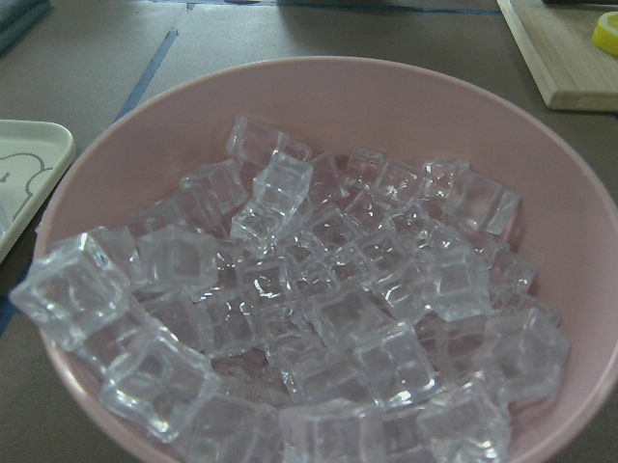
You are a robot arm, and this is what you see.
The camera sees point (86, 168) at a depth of 17.5 cm.
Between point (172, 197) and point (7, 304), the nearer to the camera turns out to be point (172, 197).
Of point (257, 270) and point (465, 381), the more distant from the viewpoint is point (257, 270).
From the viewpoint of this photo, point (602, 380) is 12.6 cm away.
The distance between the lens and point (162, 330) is 13.0 cm.
